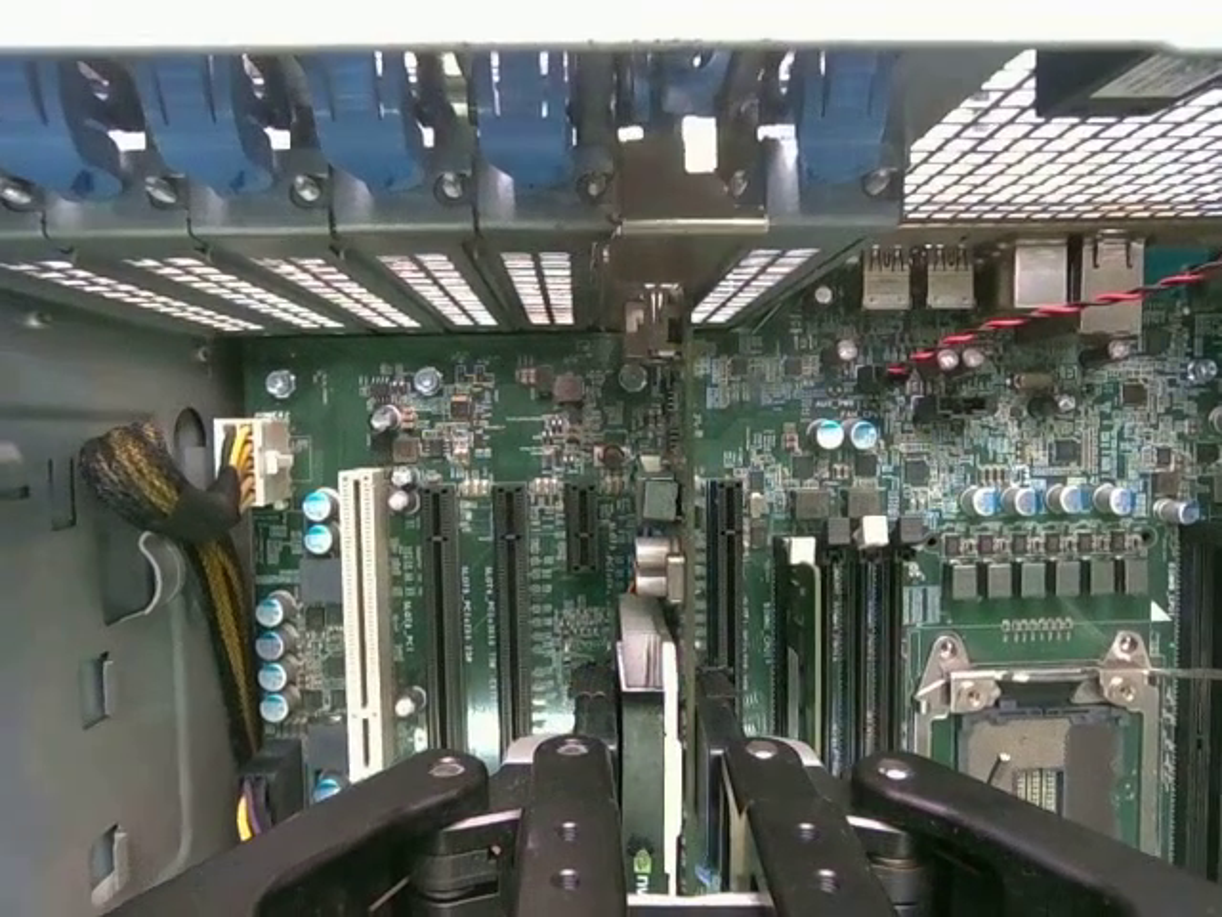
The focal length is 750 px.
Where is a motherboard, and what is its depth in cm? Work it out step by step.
Position in the image: (923, 545)
Opposite edges: (261, 508), (1177, 571)
Apparent span = √((1177 - 261)² + (571 - 508)²) = 918 px
Physical span ≈ 27.4 cm
Distance = focal length × physical span / apparent span = 750 × 27.4 / 918 = 22.4 cm
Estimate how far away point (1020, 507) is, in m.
0.214
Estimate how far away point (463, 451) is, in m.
0.216
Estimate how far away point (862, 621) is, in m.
0.219
